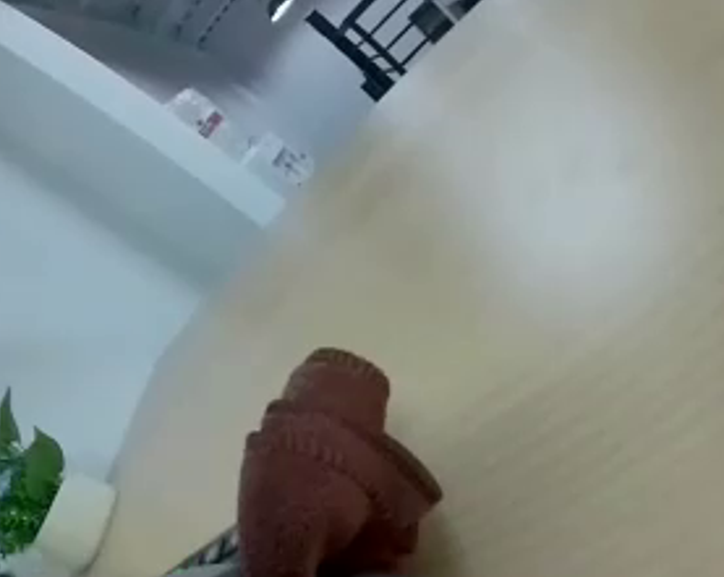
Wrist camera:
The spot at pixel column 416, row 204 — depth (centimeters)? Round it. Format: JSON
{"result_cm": 29}

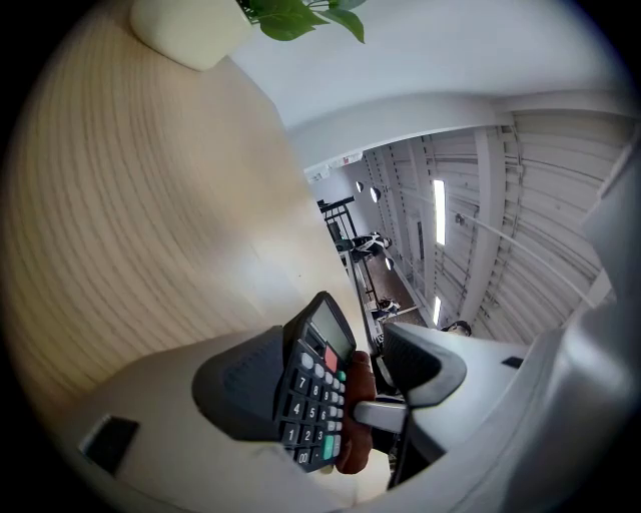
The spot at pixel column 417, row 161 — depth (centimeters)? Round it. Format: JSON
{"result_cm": 276}

